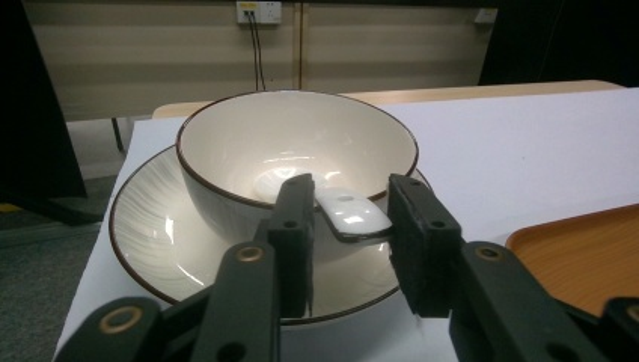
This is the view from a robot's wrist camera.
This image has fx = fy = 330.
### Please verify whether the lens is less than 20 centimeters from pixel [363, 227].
yes

